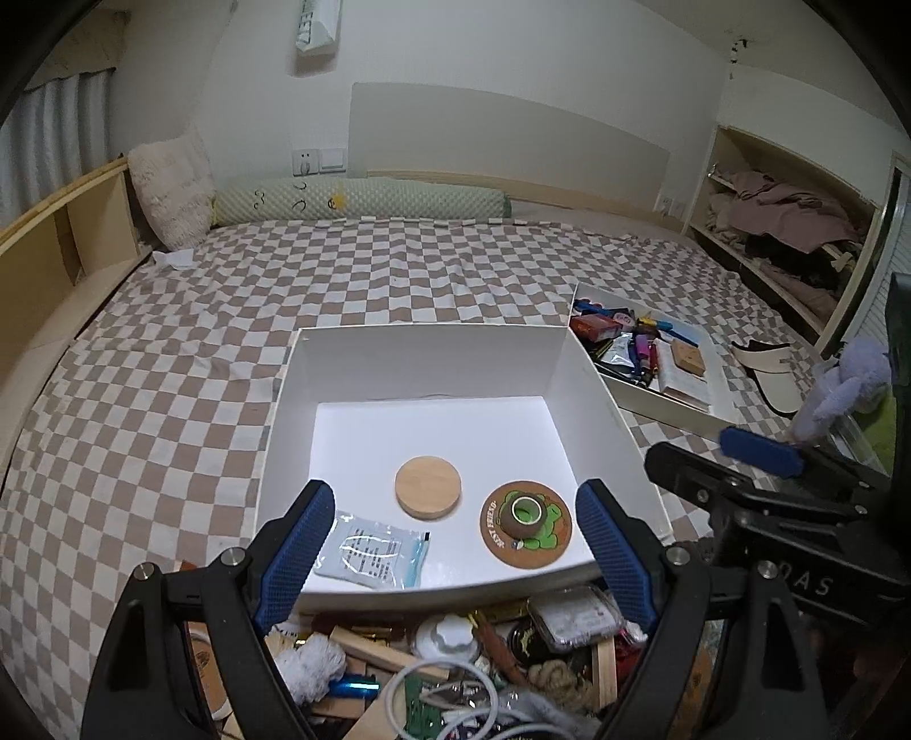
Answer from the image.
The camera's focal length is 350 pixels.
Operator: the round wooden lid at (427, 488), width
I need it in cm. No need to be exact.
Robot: It's about 7 cm across.
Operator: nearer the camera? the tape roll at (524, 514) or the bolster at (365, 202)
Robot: Looks like the tape roll.
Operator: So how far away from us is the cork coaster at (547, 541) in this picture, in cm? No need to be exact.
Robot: Its depth is about 32 cm.
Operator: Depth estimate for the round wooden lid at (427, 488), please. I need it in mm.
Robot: Maybe 339 mm.
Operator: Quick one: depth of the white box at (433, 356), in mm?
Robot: It's about 392 mm away.
